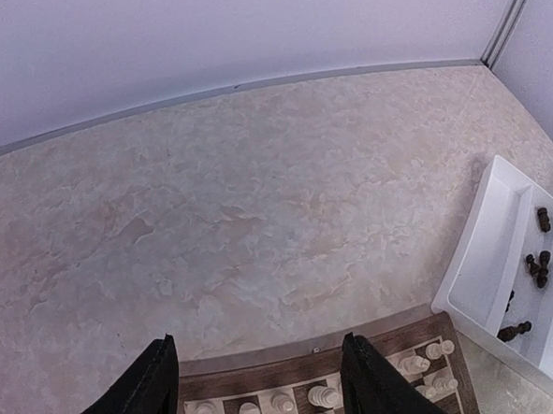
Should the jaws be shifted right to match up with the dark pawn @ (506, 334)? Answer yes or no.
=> yes
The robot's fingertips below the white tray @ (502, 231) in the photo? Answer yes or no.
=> yes
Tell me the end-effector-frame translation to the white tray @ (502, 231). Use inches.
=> right 13.4 in / down 4.9 in / forward 9.4 in
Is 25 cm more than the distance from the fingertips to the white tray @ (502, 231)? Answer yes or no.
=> no
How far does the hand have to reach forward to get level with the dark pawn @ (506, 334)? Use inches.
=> 4.4 in
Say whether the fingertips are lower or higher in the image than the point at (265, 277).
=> lower
